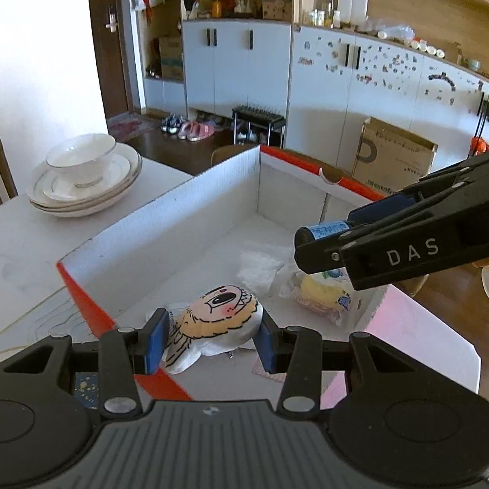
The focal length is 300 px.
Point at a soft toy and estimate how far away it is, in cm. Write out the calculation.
Pixel: (217, 317)
Edge pixels: (194, 301), (221, 354)
Apparent span = sqrt((221 - 194)^2 + (354 - 301)^2) = 59 px
Physical span ≈ 2.6 cm
Depth = focal length * physical span / apparent span = 300 * 2.6 / 59 = 13.2 cm
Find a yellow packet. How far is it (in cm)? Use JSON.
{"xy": [325, 292], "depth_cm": 28.1}
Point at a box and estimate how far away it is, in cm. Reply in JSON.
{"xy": [172, 212], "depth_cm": 30.3}
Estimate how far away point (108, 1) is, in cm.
208.4
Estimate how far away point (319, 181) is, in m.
0.33
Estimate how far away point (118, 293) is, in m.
0.29
